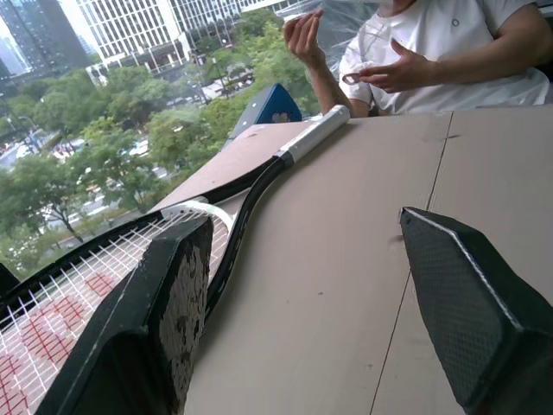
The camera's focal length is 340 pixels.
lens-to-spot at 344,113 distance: 0.72 meters
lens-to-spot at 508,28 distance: 0.80 meters
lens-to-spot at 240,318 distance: 0.34 meters
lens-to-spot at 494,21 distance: 0.81 meters
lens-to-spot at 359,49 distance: 0.94 meters
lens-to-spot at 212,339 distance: 0.33 meters
